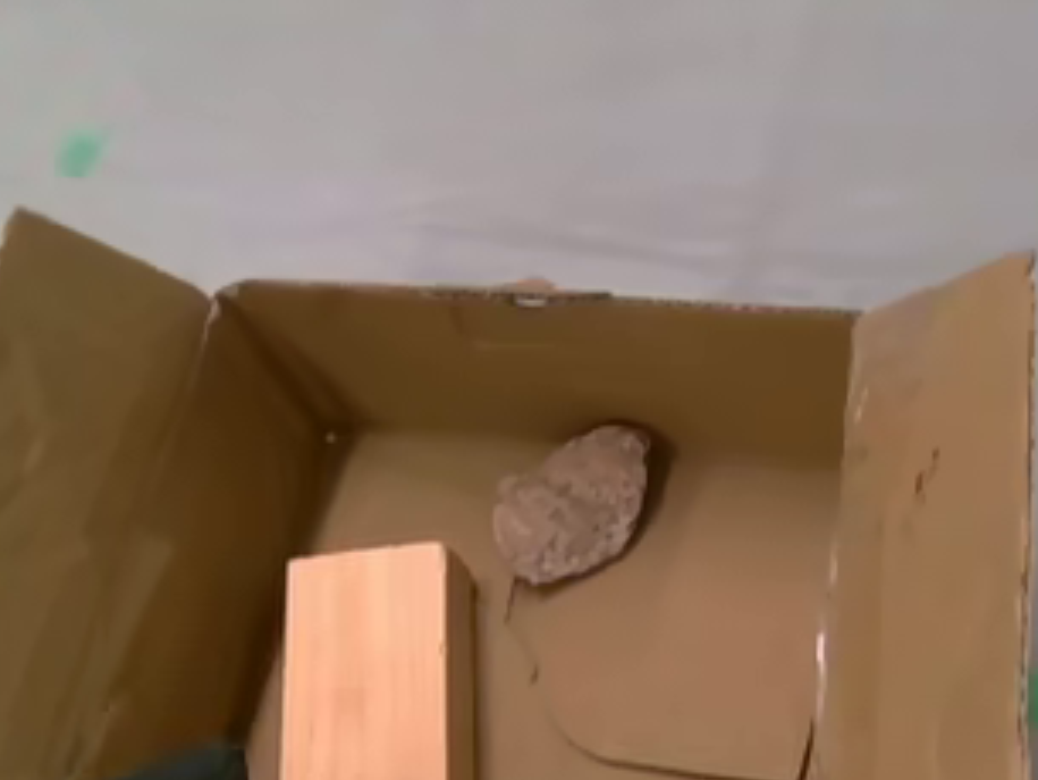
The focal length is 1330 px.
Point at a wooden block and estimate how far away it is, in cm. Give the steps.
Location: (376, 635)
Edges: (284, 720), (471, 720)
Size in pixels = 471 - 284 = 187 px
Actual size ≈ 6.3 cm
Depth = focal length · actual size / size in pixels = 1330 · 6.3 / 187 = 44.8 cm
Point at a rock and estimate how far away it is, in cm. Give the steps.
Location: (566, 516)
Edges: (502, 554), (644, 467)
Size in pixels = √((644 - 502)² + (554 - 467)²) = 167 px
Actual size ≈ 6.0 cm
Depth = focal length · actual size / size in pixels = 1330 · 6.0 / 167 = 47.8 cm
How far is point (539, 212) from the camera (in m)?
0.569
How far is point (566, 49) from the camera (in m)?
0.601
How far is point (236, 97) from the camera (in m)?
0.631
